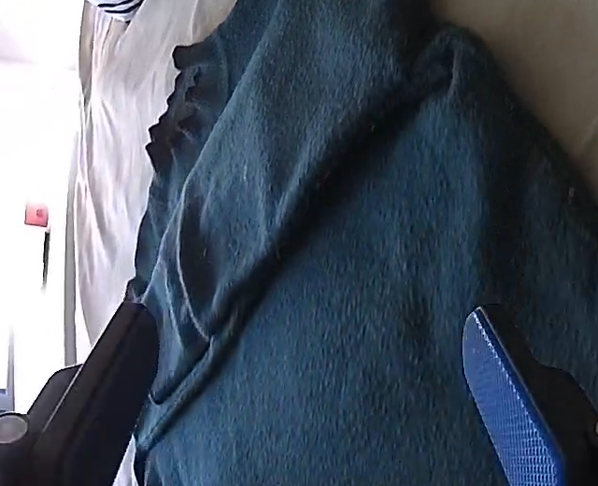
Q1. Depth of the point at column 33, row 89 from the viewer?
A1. 227.3 centimetres

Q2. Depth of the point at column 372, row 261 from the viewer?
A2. 21.4 centimetres

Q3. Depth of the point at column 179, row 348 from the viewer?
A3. 39.7 centimetres

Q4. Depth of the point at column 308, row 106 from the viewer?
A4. 25.5 centimetres

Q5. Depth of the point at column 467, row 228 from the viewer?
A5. 16.6 centimetres

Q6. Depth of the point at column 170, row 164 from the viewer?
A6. 47.6 centimetres

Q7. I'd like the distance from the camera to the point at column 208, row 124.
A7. 40.2 centimetres

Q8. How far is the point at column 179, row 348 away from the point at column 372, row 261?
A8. 22.4 centimetres

